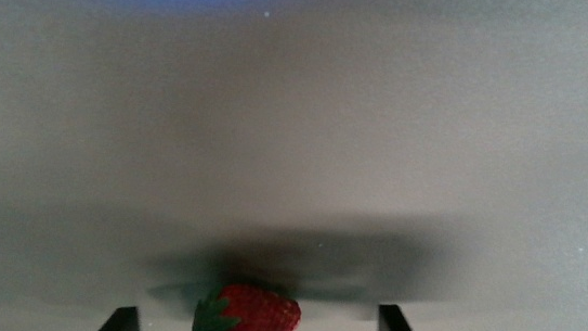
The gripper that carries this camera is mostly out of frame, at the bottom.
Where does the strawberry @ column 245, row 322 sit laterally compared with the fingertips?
left: 0.3 cm
